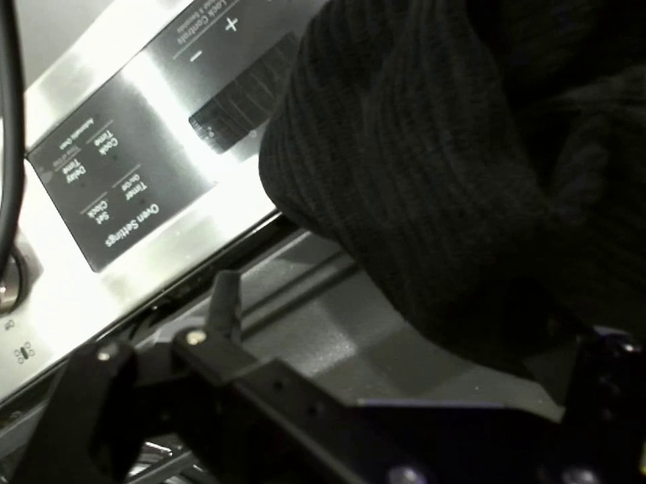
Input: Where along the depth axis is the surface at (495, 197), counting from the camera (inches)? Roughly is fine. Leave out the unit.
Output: 4
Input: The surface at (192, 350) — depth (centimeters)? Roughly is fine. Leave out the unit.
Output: 11
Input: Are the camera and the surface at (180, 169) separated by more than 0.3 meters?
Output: No.
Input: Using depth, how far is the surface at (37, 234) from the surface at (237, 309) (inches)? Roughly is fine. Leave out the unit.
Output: 8
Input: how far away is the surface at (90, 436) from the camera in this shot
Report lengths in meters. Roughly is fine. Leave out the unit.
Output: 0.08
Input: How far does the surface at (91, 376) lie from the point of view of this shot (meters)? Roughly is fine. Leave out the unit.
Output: 0.09
